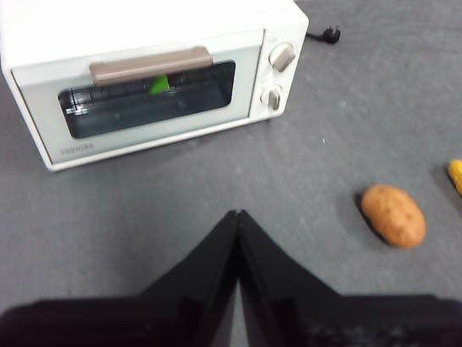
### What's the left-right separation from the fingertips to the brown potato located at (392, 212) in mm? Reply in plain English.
The lateral move that lines the hand up with the brown potato located at (392, 212) is 203 millimetres right.

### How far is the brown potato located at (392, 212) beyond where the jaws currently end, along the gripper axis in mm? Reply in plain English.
Projected onto the approach axis, the distance from the fingertips to the brown potato located at (392, 212) comes to 336 millimetres.

